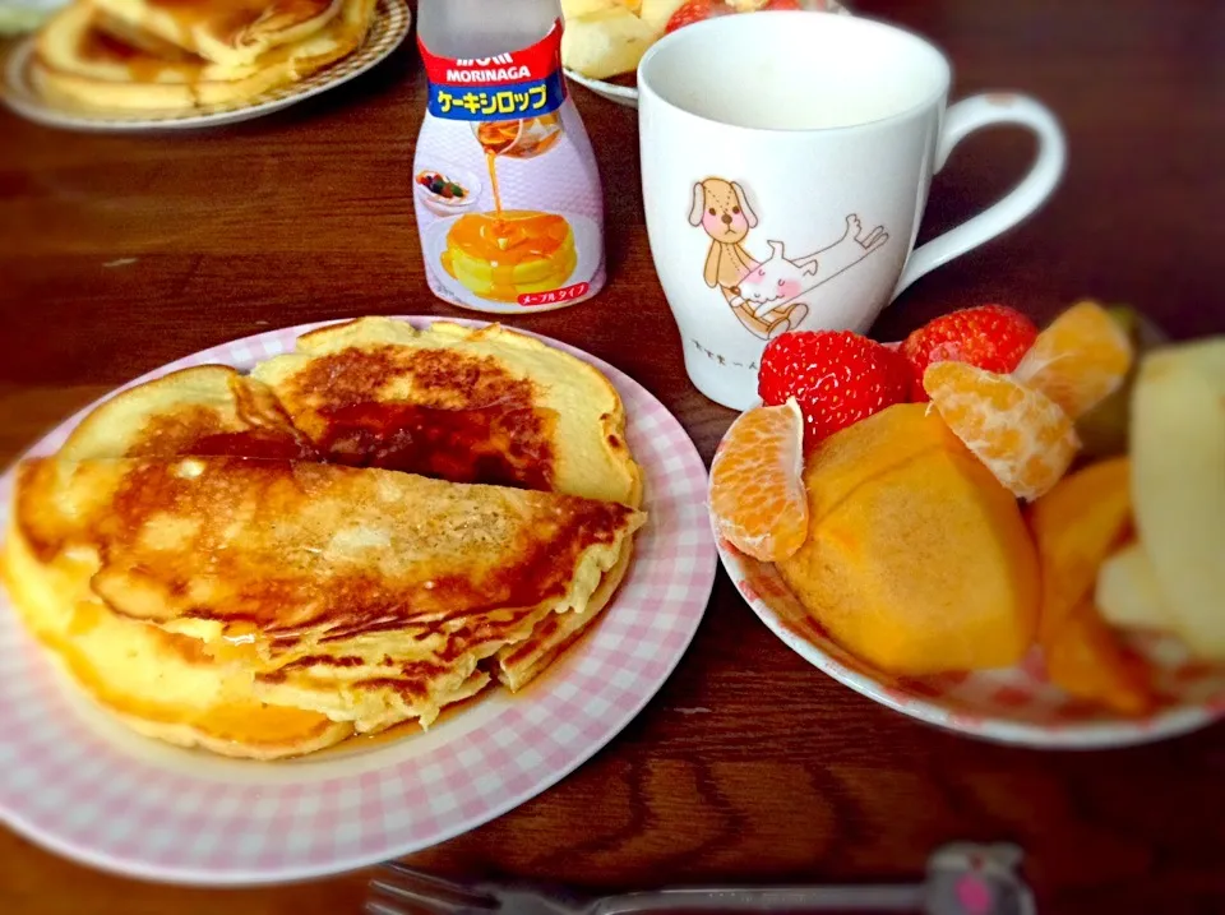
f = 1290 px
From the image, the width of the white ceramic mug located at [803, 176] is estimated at 88 millimeters.
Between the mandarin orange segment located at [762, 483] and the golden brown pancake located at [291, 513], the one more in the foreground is the mandarin orange segment.
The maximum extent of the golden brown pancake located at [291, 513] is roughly 161 millimeters.
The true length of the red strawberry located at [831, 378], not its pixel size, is 36 millimeters.
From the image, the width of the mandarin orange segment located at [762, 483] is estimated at 21 millimeters.
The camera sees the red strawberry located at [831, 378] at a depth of 303 millimeters.
